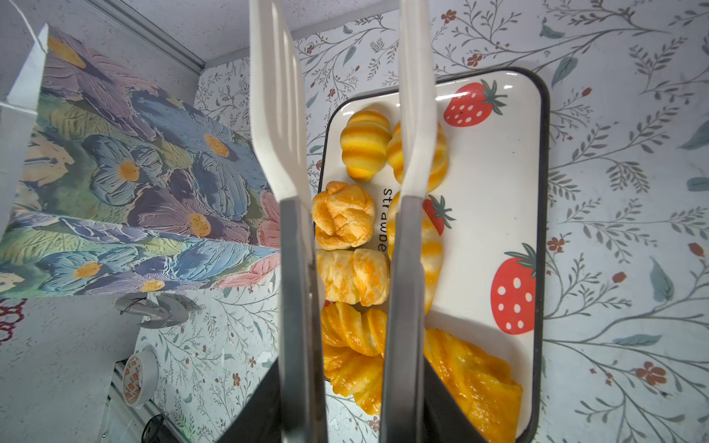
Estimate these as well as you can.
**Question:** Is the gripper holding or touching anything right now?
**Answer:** The gripper's two fingers are open above the bread on the tray, and nothing is clearly held between them.

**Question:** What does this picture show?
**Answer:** It shows an open gripper above a strawberry-patterned tray of golden bread-like pieces, with a floral-printed item off to the left.

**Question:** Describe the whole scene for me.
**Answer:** A white tray with a dark rim and strawberry pictures sits on a white surface patterned with leafy vines and small red flowers. Several golden, bread-like pieces of different shapes are grouped along its left side and bottom, beneath the two fingers of a gripper. To the left is a colourful item with large painted-looking flowers, next to a pale wall.

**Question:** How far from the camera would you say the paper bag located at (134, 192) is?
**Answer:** 0.219 metres

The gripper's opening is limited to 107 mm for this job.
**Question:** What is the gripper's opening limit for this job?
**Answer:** 107 mm

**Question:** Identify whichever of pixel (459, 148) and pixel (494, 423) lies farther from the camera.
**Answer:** pixel (459, 148)

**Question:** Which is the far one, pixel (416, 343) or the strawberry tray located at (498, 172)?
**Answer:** the strawberry tray located at (498, 172)

